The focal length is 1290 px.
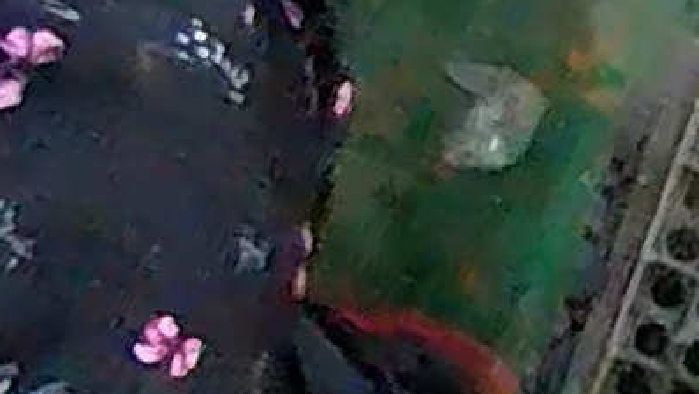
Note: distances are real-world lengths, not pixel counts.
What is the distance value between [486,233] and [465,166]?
0.049m

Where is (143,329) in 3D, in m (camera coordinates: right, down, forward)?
(-0.037, 0.024, 0.242)

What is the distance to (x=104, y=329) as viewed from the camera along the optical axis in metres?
0.238

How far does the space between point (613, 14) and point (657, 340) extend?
0.313 meters

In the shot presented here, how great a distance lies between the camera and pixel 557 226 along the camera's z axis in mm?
836

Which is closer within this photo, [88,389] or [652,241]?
[88,389]

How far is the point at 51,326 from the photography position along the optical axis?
233mm

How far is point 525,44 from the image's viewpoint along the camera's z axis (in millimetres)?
874

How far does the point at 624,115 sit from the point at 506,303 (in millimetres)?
151

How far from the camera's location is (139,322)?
0.791 ft

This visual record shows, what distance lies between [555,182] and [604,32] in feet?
0.364

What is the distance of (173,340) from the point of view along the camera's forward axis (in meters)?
0.244

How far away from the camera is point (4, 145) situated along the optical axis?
22.7 cm

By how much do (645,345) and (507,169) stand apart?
0.251m

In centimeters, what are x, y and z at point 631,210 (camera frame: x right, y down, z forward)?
(18.5, 0.9, 83.3)

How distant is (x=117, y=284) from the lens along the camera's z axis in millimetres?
238

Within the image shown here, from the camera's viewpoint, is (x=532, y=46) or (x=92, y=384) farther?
(x=532, y=46)

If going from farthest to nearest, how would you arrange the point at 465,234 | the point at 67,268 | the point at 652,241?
the point at 465,234, the point at 652,241, the point at 67,268

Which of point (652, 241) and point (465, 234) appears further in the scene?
point (465, 234)

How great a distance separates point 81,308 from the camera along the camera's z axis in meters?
0.235

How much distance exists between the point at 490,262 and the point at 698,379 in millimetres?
236

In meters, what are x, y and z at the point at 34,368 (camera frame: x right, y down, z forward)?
(-0.054, 0.029, 0.231)

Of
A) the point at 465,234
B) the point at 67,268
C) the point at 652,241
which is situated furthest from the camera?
the point at 465,234
